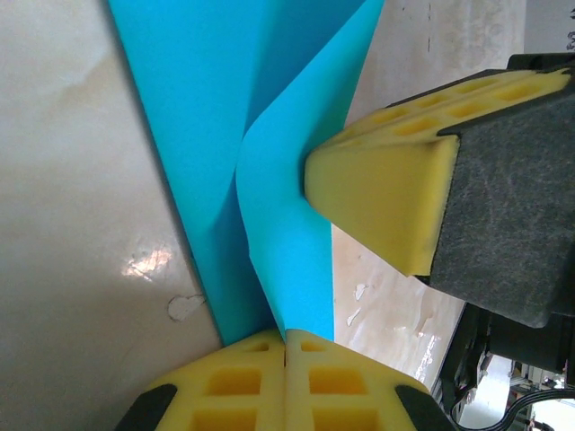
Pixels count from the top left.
[request] does the paper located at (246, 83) fall within 20 centimetres of gripper tips
[reply] Yes
